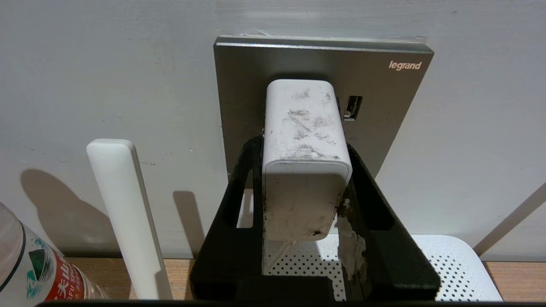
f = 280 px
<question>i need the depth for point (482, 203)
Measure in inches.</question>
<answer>roughly 7.6 inches</answer>
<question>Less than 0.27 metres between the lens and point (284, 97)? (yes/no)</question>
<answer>yes</answer>
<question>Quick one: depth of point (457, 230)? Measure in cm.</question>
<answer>roughly 21.7 centimetres</answer>
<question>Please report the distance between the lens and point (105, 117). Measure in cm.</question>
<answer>roughly 13.7 centimetres</answer>
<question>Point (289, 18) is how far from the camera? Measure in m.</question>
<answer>roughly 0.106 metres</answer>
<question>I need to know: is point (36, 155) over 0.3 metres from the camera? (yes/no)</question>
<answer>no</answer>
